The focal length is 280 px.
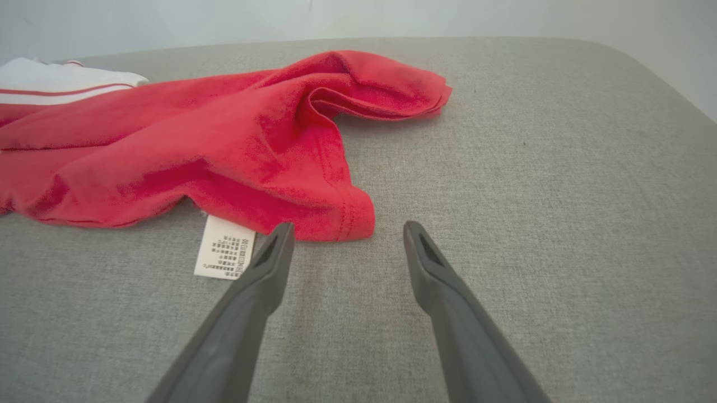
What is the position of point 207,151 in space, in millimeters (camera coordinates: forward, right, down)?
(132, -73, -25)

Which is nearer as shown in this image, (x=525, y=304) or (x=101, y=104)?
(x=525, y=304)

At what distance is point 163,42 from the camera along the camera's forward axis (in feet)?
1.677

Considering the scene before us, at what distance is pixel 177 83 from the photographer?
0.614ft

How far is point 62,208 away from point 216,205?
0.106 metres

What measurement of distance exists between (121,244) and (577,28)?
66.5 cm

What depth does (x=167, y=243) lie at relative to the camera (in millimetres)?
158

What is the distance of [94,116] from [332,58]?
0.540 feet

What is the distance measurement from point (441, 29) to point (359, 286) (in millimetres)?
494

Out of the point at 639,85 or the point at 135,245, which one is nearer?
the point at 135,245

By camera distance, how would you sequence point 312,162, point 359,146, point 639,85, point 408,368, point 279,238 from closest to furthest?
point 279,238, point 408,368, point 312,162, point 359,146, point 639,85

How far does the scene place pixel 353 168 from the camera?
18.4 centimetres

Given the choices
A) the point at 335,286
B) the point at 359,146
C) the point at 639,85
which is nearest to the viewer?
the point at 335,286

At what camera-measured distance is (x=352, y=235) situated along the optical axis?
0.148 meters

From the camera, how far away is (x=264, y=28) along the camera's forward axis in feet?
1.595

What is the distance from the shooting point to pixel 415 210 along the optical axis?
0.164m

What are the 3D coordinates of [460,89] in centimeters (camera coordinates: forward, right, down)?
(23.9, 9.0, -9.8)

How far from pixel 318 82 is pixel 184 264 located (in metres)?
0.130

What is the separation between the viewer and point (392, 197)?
0.170 metres

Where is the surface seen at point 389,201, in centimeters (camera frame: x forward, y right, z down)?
(16.8, 1.9, 0.0)

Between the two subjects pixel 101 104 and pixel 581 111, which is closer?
pixel 101 104

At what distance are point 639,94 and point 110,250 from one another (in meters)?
0.438

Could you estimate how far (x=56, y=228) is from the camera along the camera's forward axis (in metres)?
0.167
